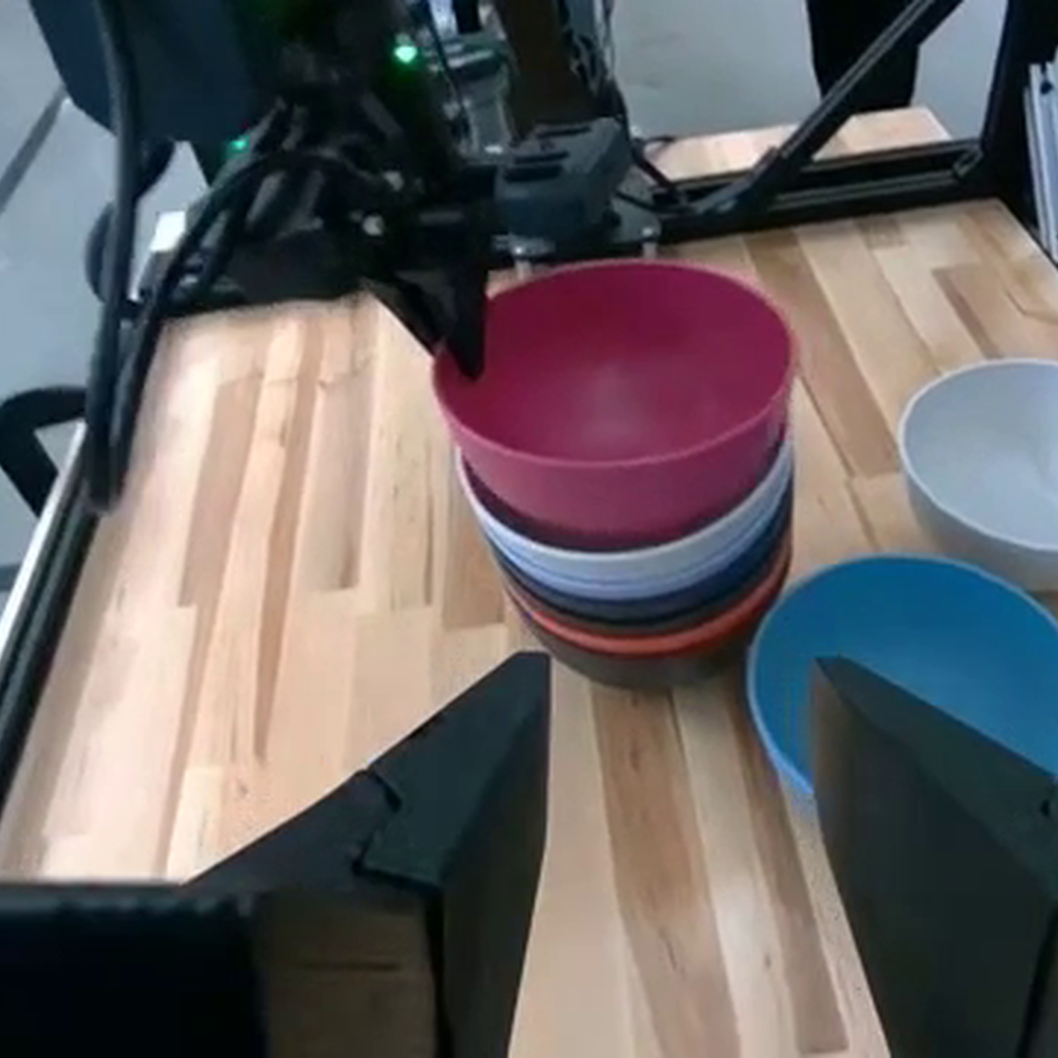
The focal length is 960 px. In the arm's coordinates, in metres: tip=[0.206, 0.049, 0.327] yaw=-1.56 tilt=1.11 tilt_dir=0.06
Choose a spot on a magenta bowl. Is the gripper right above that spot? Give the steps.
Magenta bowl: at (618, 398)
Spot straight below the gripper: below the image
Gap right in the image ≈ -0.026 m
Gap up in the image ≈ 0.303 m
Image right, in the arm's axes = (cos(yaw), sin(yaw)) = (cos(-1.56), sin(-1.56)) = (0.011, -1.000)
Image up, in the arm's axes = (-sin(yaw), cos(yaw)) = (1.000, 0.011)
Move = gap right × image right + gap up × image up = -0.026 × (0.011, -1.000) + 0.303 × (1.000, 0.011) = (0.303, 0.029) m
Target = tip + move = (0.206, 0.049) + (0.303, 0.029) = (0.509, 0.078) m
Length of the move = √(0.303² + 0.029²) = 0.304 m
Lined up (within 0.02 m)? 0.304 ≥ 0.02, so no
